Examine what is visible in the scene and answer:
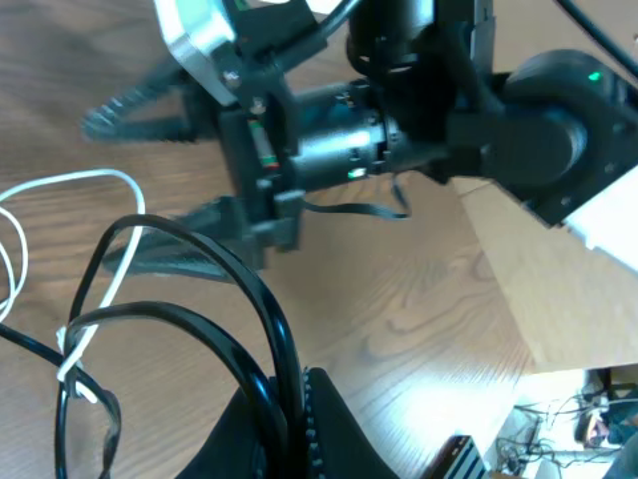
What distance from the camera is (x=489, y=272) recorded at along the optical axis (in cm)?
92.9

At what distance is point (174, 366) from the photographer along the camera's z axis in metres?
0.393

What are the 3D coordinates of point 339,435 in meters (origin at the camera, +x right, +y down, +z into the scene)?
(0.003, 0.029, 0.064)

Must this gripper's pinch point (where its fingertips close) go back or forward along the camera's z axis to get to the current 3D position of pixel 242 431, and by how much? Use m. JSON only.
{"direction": "back", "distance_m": 0.030}

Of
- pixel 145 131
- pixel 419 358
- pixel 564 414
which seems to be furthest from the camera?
pixel 564 414

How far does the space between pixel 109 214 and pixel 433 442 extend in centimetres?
52.8

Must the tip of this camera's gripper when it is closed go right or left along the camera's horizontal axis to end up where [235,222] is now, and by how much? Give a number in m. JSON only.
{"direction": "left", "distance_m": 0.033}

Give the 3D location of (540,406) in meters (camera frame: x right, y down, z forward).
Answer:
(1.282, 0.972, 2.594)

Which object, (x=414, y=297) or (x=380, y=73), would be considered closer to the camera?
(x=380, y=73)

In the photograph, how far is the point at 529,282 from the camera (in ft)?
2.973

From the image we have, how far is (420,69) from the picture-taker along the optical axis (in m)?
0.229

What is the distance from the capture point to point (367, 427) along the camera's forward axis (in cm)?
54.2

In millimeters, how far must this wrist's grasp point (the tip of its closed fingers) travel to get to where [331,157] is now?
156

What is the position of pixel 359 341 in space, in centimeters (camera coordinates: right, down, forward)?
(5.3, 13.6, 58.1)

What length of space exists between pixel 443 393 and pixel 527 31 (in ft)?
2.098

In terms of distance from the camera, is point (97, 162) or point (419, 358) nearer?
point (97, 162)

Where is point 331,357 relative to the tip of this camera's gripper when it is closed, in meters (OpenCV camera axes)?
(0.023, 0.112, 0.442)

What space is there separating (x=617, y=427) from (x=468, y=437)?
3.034 m

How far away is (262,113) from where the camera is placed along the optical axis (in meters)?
0.207

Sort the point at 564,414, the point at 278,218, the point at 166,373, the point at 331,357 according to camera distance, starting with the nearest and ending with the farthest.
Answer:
1. the point at 278,218
2. the point at 166,373
3. the point at 331,357
4. the point at 564,414

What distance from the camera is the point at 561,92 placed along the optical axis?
0.195 metres

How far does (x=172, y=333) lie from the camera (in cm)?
40.2

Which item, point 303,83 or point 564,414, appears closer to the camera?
point 303,83

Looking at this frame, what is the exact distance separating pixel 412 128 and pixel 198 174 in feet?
1.019

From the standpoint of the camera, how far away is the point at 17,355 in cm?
30.9

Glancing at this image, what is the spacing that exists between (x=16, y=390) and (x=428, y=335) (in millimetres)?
561

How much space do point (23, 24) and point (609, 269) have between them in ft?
3.139
